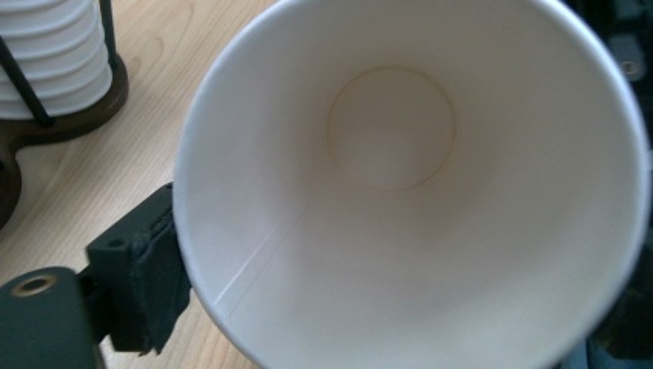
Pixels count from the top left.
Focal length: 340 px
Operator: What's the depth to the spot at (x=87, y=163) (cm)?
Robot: 21.0
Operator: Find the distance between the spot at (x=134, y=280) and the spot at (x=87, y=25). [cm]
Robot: 19.5
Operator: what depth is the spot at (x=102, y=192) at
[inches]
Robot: 8.0
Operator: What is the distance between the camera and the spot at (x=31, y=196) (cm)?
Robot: 19.0
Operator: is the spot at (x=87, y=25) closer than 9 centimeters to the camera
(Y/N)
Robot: N
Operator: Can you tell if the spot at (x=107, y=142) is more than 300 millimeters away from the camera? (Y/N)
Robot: N
